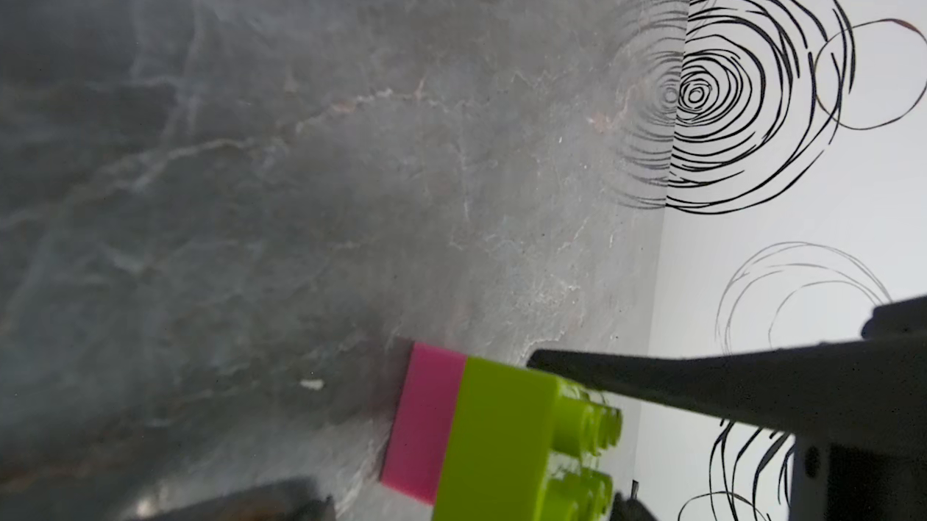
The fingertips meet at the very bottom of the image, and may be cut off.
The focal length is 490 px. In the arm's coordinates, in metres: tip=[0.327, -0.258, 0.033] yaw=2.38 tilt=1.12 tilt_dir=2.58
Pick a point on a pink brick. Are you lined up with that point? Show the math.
Pink brick: at (425, 428)
Where the gripper would land if lowered straight down: (358, 474)
Gap right in the image: about 0.014 m
Gap up in the image: about 0.005 m
Image right, in the arm's axes = (cos(yaw), sin(yaw)) = (cos(2.38), sin(2.38)) = (-0.724, 0.690)
Image up, in the arm's axes = (-sin(yaw), cos(yaw)) = (-0.690, -0.724)
Move = gap right * image right + gap up * image up = 0.014 * (-0.724, 0.690) + 0.005 * (-0.690, -0.724) = (-0.014, 0.006) m
Goal = tip + move = (0.327, -0.258) + (-0.014, 0.006) = (0.313, -0.252) m
Length of the move = sqrt((-0.014)^2 + 0.006^2) = 0.015 m
Lined up (within 0.02 m)? 0.015 < 0.02, so yes
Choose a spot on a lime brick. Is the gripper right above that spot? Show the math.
Lime brick: at (500, 465)
Where the gripper would land if lowered straight down: (358, 474)
Gap right in the image: about -0.002 m
Gap up in the image: about 0.016 m
Image right, in the arm's axes = (cos(yaw), sin(yaw)) = (cos(2.38), sin(2.38)) = (-0.724, 0.690)
Image up, in the arm's axes = (-sin(yaw), cos(yaw)) = (-0.690, -0.724)
Move = gap right * image right + gap up * image up = -0.002 * (-0.724, 0.690) + 0.016 * (-0.690, -0.724) = (-0.010, -0.013) m
Goal = tip + move = (0.327, -0.258) + (-0.010, -0.013) = (0.317, -0.271) m
Length of the move = sqrt((-0.010)^2 + (-0.013)^2) = 0.016 m
Lined up (within 0.02 m)? 0.016 < 0.02, so yes
